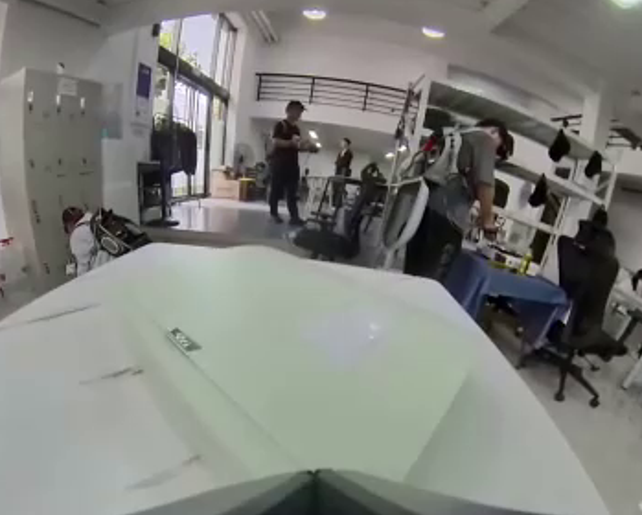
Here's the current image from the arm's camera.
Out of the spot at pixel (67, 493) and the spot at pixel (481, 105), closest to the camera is the spot at pixel (67, 493).
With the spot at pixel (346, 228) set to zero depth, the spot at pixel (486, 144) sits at -3 ft.
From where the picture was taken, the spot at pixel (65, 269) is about 7 ft away.
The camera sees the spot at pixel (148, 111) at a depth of 12 ft.
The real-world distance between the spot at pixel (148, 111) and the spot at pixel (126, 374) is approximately 15 ft.
